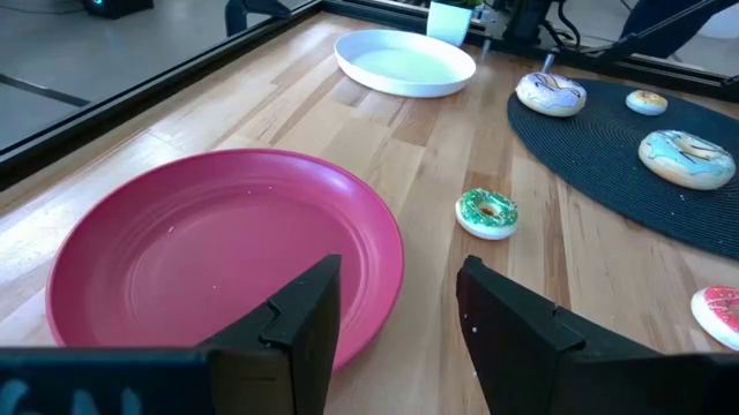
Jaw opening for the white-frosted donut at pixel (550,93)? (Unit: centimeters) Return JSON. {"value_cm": 8.2}
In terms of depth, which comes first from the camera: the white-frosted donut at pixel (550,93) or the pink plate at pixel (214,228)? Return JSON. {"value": "pink plate"}
